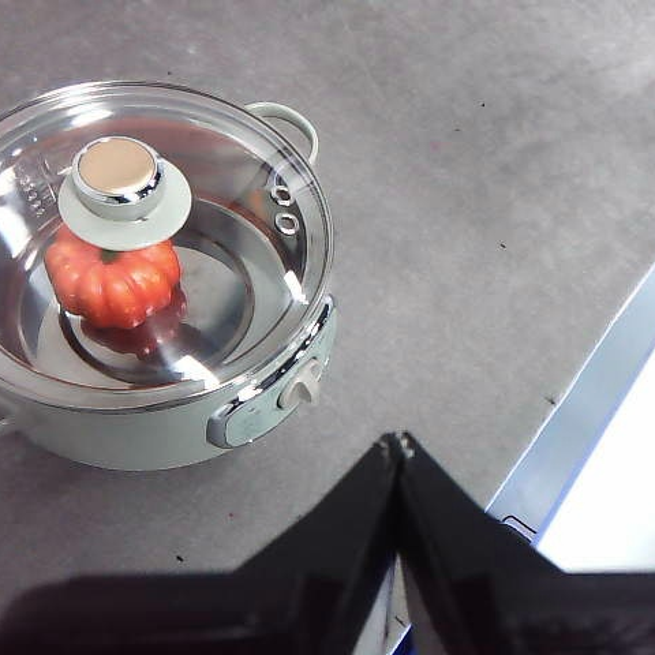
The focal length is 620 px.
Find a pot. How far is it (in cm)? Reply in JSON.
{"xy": [154, 430], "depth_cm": 36.1}
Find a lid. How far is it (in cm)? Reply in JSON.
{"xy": [210, 288], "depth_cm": 51.1}
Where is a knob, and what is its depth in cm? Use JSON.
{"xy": [120, 184], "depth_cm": 33.3}
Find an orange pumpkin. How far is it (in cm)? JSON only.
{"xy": [109, 283], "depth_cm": 39.1}
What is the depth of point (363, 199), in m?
0.60
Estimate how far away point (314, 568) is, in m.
0.08
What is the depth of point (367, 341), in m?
0.53
